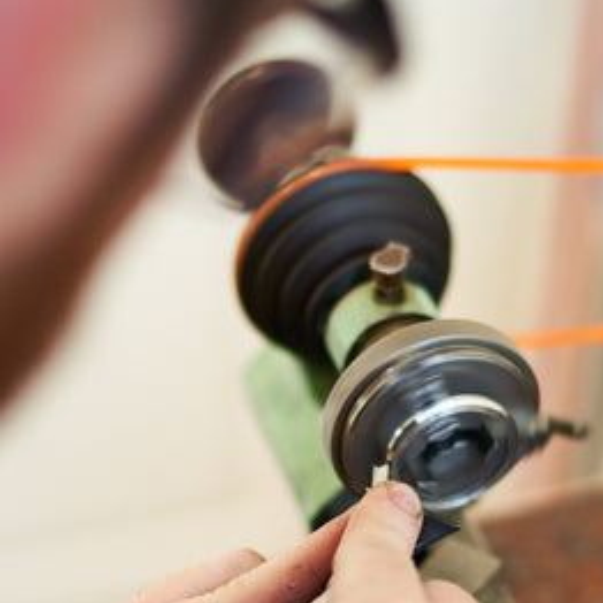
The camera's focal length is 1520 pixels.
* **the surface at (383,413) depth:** 36.5 cm
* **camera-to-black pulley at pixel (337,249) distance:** 41.7 cm
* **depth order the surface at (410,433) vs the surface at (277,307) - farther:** the surface at (277,307)
